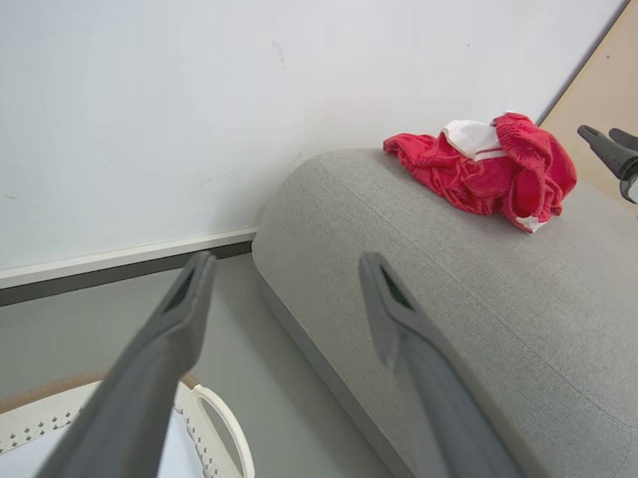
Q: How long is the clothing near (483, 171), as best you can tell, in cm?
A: Around 23.6 cm.
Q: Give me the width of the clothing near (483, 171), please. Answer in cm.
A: Around 13.1 cm.
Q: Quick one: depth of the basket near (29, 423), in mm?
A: Around 337 mm.
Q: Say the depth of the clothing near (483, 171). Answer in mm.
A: Around 457 mm.
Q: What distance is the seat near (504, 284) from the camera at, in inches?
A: Around 15.9 in.
